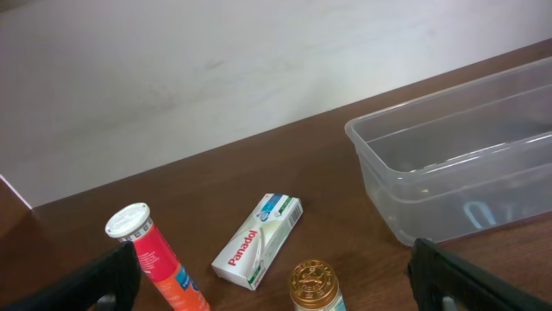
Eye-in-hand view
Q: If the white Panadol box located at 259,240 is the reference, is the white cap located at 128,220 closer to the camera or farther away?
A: Closer.
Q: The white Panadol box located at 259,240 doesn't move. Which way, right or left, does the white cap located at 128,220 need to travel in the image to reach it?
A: Right.
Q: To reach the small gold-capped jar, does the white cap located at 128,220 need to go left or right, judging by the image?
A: Right.
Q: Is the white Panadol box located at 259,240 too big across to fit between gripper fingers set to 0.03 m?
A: Yes.
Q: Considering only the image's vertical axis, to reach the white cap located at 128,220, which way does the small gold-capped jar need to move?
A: Up.
